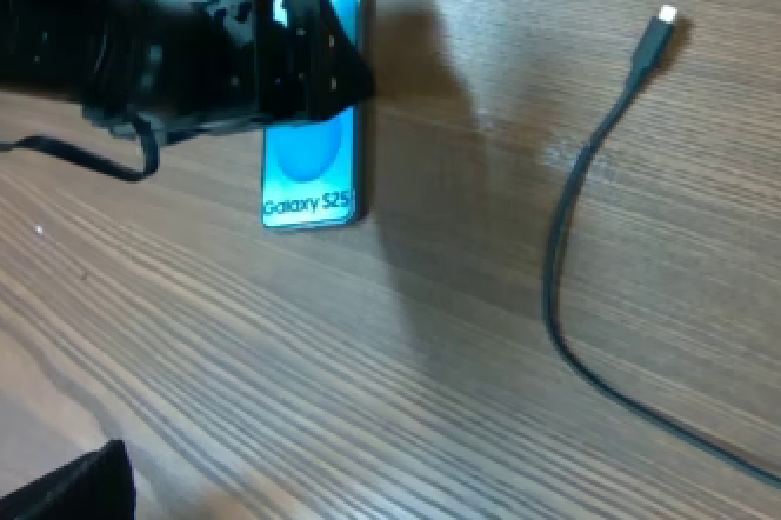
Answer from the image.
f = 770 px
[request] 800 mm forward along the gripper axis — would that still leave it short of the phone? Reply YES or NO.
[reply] NO
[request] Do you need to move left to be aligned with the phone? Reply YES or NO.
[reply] YES
